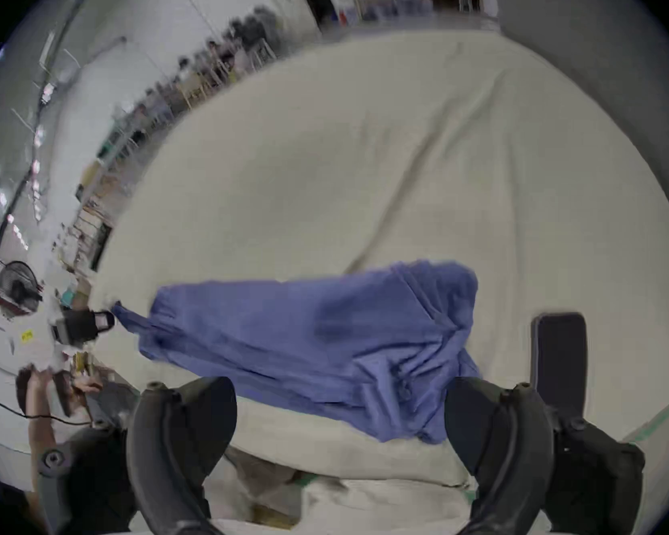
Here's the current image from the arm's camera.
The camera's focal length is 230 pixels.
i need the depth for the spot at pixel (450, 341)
19.4 cm
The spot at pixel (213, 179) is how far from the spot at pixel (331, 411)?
54.3 cm
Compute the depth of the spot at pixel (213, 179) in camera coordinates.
48.4 cm
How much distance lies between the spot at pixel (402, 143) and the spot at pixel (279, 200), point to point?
21.8 cm
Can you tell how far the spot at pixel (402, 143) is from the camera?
32.1 cm
